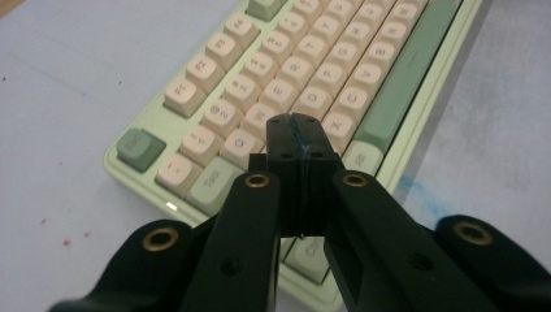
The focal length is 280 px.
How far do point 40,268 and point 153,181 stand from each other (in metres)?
0.088

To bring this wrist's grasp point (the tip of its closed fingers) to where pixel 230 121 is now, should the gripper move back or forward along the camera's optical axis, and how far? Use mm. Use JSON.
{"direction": "forward", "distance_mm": 41}

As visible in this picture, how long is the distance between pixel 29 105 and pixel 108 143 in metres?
0.085

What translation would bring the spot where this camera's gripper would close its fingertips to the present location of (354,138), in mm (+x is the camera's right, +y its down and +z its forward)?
(35, -5, 37)

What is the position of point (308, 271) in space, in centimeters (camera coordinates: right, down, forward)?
(1.4, 4.8, 11.8)

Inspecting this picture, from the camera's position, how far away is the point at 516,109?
0.555 ft

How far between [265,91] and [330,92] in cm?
3.6

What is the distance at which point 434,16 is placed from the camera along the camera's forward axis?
0.567 ft

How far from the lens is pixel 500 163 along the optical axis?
0.156 metres

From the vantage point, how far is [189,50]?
0.224m

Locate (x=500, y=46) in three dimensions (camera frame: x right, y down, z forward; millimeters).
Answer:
(154, -76, 192)

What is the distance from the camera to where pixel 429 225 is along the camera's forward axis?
146 millimetres

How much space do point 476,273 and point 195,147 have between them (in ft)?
0.398

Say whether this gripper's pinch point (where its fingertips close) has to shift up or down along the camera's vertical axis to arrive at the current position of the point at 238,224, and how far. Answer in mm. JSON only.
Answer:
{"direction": "down", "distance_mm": 20}

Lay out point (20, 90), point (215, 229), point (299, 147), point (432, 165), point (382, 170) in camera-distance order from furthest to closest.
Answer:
point (20, 90) → point (432, 165) → point (382, 170) → point (299, 147) → point (215, 229)

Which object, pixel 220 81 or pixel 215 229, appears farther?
pixel 220 81

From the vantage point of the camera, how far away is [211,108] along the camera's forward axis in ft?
0.494

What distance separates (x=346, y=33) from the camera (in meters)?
0.171

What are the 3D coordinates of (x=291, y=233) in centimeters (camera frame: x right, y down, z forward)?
(0.5, 2.5, 9.0)

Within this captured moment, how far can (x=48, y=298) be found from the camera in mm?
150

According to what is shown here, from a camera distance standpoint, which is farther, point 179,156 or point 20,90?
point 20,90

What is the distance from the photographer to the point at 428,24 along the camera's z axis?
0.170m

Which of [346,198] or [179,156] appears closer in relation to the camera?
[346,198]

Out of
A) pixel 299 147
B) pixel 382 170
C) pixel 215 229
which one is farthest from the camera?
pixel 382 170

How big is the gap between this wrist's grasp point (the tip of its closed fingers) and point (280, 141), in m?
0.011

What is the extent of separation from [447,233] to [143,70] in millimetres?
228

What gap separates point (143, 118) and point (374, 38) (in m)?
0.146
